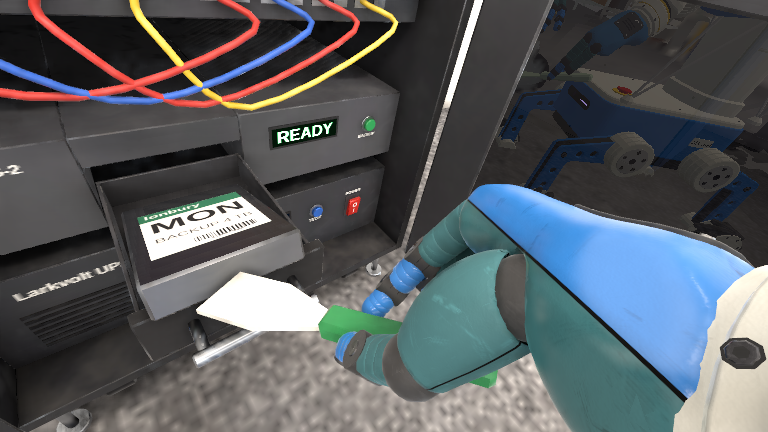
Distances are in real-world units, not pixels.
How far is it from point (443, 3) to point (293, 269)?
0.343m

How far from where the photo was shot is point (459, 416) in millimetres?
502

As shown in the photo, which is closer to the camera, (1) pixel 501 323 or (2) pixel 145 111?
(1) pixel 501 323

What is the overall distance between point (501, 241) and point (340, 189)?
446 mm

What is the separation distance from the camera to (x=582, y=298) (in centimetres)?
6.0

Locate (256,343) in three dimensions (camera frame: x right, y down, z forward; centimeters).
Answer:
(-20.6, 20.6, 53.2)

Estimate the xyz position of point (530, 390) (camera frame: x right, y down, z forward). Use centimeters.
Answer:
(24.6, 29.3, 55.1)

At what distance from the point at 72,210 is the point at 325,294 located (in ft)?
1.297

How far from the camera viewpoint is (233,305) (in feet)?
0.628

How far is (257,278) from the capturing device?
21.2cm

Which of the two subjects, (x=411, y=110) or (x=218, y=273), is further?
(x=411, y=110)

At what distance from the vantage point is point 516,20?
343 millimetres

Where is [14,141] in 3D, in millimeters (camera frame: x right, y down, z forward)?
(-290, -59, 258)

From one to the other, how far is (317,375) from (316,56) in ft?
1.470

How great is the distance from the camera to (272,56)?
0.963 ft

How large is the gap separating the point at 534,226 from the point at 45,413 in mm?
508

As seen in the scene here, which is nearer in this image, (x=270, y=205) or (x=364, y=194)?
(x=270, y=205)

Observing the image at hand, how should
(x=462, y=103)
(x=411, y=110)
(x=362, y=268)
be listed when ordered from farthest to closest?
1. (x=362, y=268)
2. (x=411, y=110)
3. (x=462, y=103)

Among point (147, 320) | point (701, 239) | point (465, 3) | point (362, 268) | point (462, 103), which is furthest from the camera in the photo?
point (362, 268)

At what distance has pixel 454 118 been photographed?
43.1 cm

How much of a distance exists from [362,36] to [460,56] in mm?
928

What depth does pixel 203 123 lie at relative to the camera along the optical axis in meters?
0.332

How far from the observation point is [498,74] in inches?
14.86
